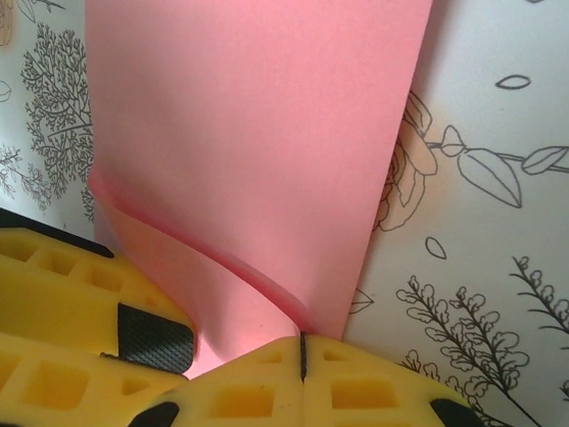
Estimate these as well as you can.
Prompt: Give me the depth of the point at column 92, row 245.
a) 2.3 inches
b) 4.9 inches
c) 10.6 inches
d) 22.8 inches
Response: b) 4.9 inches

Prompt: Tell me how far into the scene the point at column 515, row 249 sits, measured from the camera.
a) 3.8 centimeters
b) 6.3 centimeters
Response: b) 6.3 centimeters

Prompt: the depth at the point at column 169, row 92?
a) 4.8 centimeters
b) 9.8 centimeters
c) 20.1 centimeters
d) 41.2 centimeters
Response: b) 9.8 centimeters

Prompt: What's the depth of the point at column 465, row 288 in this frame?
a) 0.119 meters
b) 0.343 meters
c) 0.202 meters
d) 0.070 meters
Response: d) 0.070 meters

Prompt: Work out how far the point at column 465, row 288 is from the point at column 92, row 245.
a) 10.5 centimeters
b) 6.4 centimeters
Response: a) 10.5 centimeters

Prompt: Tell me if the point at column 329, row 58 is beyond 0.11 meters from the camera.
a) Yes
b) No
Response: b) No

